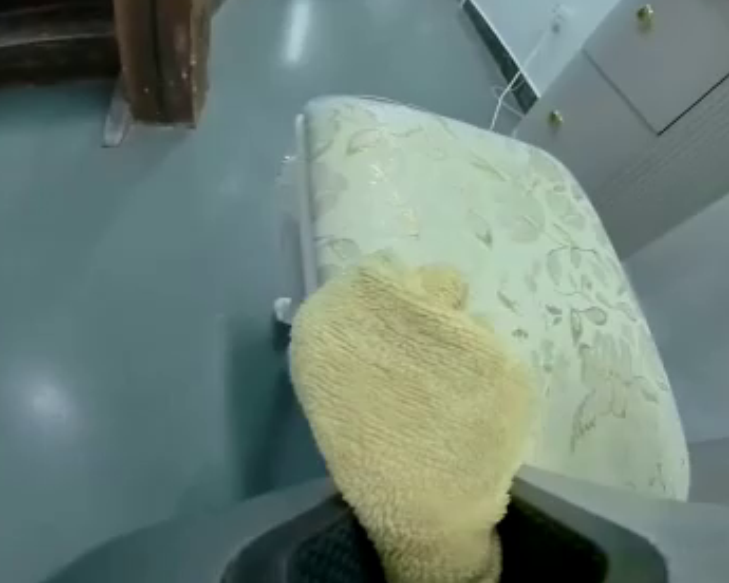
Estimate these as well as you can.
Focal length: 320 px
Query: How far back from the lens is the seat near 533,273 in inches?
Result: 6.2
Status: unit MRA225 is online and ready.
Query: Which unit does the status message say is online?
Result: The status message says unit MRA225 is online.
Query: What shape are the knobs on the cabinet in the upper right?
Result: The knobs look small and round.
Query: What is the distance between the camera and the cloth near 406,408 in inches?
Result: 3.1
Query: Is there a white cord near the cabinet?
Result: Yes, there is.
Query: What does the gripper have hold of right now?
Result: It is holding a fluffy yellow cloth.
